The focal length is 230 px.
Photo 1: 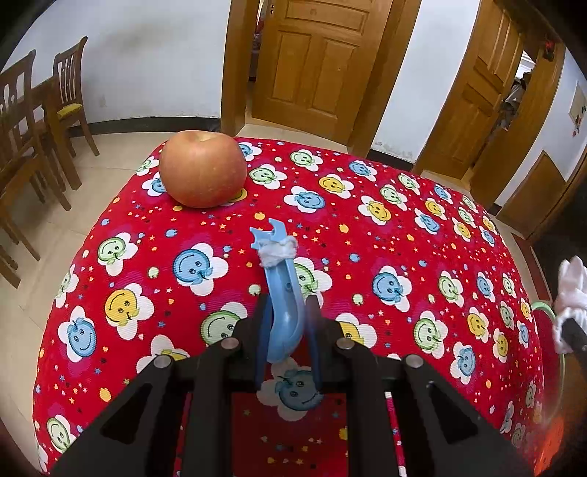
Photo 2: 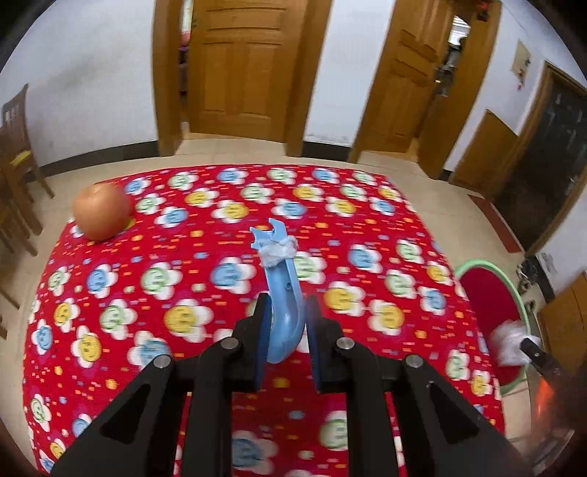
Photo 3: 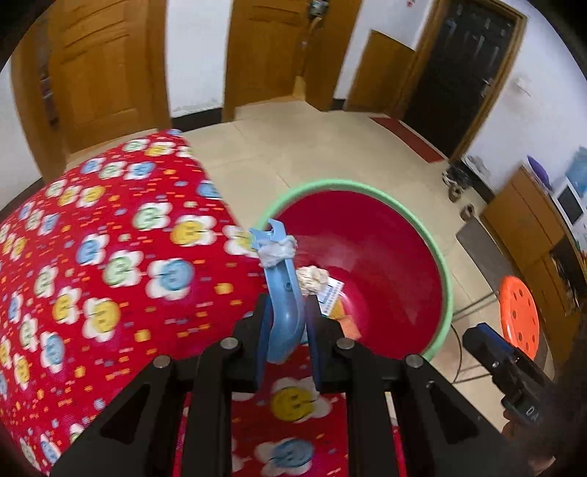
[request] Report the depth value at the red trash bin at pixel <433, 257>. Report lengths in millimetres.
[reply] 247 mm.
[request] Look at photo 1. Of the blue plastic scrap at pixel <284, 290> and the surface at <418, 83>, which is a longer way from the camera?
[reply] The surface at <418, 83>.
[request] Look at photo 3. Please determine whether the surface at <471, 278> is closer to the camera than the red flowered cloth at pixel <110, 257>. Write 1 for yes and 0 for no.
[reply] 0
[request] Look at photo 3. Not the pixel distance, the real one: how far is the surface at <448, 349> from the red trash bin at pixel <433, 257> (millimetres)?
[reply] 786 mm.
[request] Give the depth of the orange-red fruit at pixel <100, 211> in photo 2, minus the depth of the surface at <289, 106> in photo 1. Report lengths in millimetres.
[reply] -1248 mm.
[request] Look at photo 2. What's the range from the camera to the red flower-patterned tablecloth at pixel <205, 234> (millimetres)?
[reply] 235 mm.
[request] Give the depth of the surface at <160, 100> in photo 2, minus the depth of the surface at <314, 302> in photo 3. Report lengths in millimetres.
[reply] 885 mm.
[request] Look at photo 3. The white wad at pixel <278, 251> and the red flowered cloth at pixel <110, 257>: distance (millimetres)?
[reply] 158 mm.
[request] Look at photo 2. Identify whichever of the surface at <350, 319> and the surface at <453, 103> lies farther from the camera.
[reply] The surface at <453, 103>.
